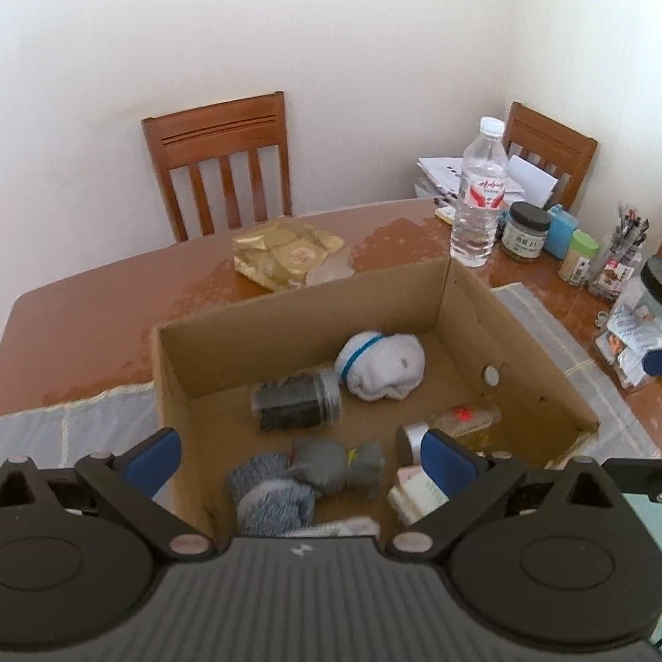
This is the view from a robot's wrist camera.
- If I put my fingers on the right side of the golden-filled jar at [464, 420], from the camera's view, are they between the golden-filled jar at [464, 420] and the dark-filled jar at [296, 403]?
- no
- In a mirrored, selfie-style preview of this shot, which way from the golden-filled jar at [464, 420] is the dark-filled jar at [296, 403]: right or left?
- right
